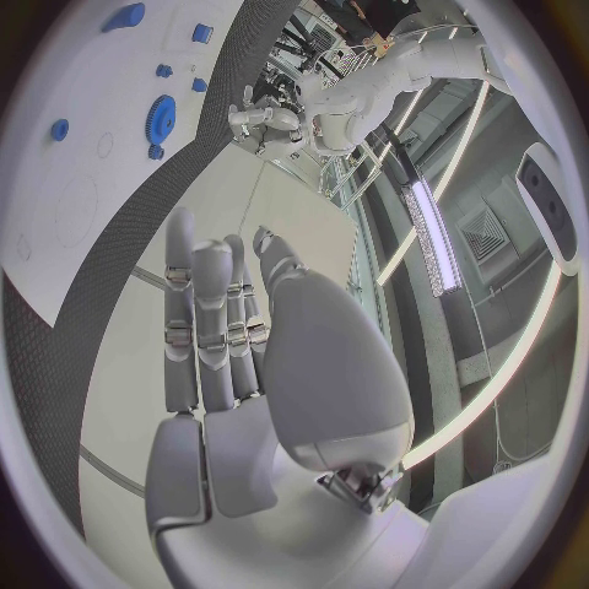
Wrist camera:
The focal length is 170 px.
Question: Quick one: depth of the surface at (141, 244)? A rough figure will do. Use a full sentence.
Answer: Relative to the camera, the surface at (141, 244) sits at a depth of 250 millimetres.

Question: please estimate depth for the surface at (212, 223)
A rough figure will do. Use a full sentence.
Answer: The surface at (212, 223) has a depth from the camera of 1087 millimetres.

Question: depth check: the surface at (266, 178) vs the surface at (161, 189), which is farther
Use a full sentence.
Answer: When the surface at (266, 178) and the surface at (161, 189) are compared by camera distance, the farther is the surface at (266, 178).

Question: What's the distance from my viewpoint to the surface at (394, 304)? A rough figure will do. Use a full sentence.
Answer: The distance between the lens and the surface at (394, 304) is 2039 millimetres.

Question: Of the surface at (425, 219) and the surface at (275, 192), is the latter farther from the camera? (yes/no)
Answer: Yes

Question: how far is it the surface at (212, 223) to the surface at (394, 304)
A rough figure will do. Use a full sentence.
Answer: The estimated distance from the surface at (394, 304) to the surface at (212, 223) is 2297 millimetres.

